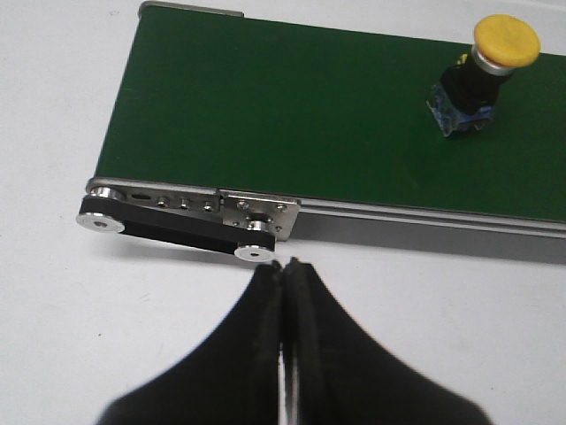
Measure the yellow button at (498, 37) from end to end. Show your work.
True span ≈ 3.8 cm
Edges: (475, 27), (538, 54)
Span in pixels = √((538 − 475)² + (54 − 27)²) = 69 px
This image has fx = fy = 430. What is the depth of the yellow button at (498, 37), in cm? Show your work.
Distance = focal length × true span ÷ span in pixels = 430 × 3.8 ÷ 69 = 23.7 cm
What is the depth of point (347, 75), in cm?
32.1
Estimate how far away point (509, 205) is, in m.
0.285
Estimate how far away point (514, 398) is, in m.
0.299
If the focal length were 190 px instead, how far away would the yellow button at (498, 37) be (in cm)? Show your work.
Distance = focal length × true span ÷ span in pixels = 190 × 3.8 ÷ 69 = 10.5 cm
